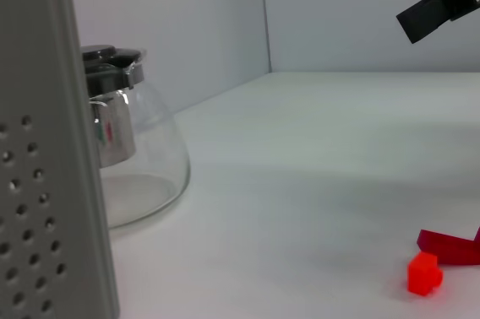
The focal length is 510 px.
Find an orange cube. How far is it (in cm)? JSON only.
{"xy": [424, 273], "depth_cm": 25.8}
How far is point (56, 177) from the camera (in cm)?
19.8
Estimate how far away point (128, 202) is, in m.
0.370
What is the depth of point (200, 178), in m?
0.443
